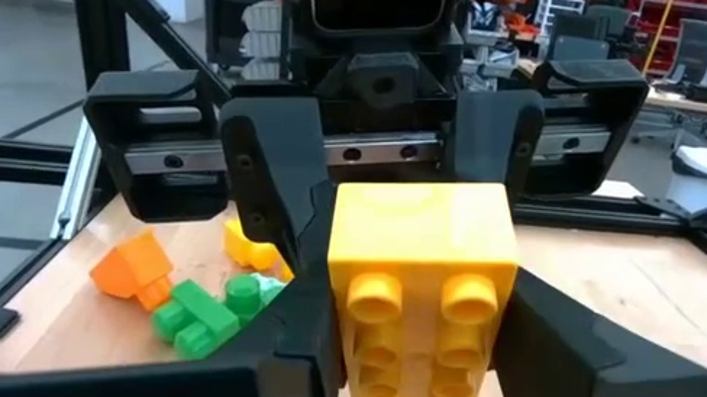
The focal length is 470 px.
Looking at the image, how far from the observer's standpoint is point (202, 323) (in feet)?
1.09

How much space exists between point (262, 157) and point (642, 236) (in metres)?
0.60

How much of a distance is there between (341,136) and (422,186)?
81mm

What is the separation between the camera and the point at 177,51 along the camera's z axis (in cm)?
49.2

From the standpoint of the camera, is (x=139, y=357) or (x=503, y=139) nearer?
(x=503, y=139)

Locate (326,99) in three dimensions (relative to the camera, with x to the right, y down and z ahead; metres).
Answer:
(-0.009, -0.034, 0.159)

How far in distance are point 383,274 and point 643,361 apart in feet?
0.13

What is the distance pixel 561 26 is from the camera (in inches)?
81.30

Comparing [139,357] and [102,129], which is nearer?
[102,129]

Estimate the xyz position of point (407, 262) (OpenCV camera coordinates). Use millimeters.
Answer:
(9, 10, 76)

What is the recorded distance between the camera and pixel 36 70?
3.46 metres

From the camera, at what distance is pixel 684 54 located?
3790 mm

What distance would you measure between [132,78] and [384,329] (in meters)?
0.11

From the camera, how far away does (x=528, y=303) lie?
0.08m

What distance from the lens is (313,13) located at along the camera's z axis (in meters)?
0.15

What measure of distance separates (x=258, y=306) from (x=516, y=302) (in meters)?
0.31

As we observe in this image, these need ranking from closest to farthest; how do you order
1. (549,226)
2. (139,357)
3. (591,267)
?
(139,357) < (591,267) < (549,226)

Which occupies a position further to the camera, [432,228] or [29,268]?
[29,268]

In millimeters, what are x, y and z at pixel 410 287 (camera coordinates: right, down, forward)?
(10, 15, 79)

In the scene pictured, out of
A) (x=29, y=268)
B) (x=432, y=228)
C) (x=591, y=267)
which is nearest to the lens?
(x=432, y=228)

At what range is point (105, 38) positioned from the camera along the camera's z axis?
478mm

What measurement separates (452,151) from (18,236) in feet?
7.05

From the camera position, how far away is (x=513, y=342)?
0.08m
